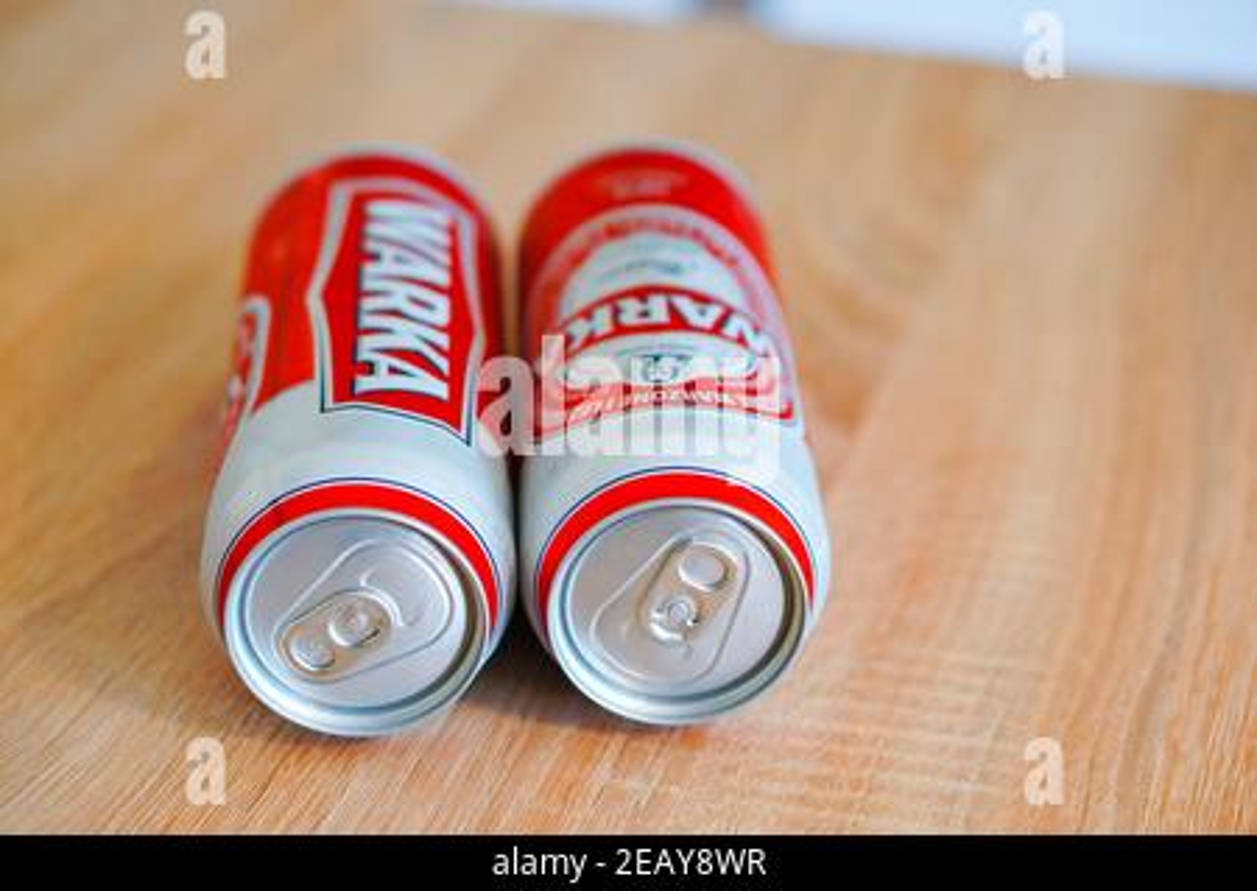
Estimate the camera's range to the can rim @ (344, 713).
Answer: 544 mm.
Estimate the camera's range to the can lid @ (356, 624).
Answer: 529 mm.
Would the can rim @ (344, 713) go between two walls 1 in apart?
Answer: No.
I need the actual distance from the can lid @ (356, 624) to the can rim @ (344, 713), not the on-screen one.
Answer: 26 mm.
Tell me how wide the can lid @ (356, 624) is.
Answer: 54 mm.
